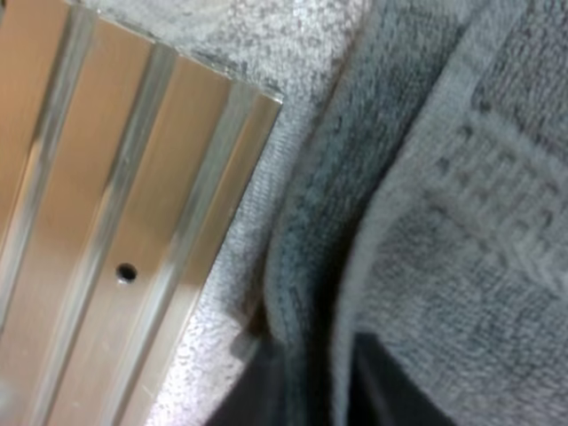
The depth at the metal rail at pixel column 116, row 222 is 5 inches.
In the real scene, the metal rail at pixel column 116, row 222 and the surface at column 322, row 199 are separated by 2 inches, point to point.
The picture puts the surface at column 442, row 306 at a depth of 5 inches.
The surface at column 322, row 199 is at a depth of 4 inches.
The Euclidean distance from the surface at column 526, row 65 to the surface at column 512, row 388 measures 3 inches.
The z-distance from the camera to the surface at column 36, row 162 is 5 inches.
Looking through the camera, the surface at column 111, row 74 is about 4 inches away.
